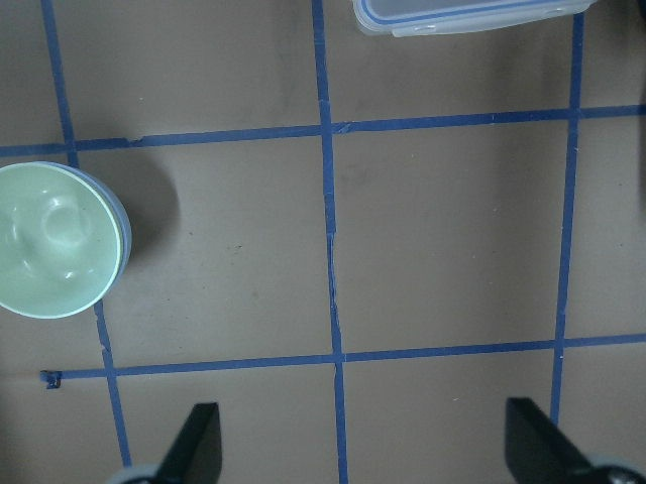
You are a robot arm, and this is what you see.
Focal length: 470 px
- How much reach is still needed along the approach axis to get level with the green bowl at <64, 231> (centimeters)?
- 30.0 cm from the fingertips.
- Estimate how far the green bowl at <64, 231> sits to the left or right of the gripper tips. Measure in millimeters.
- I'd say 267 mm left.
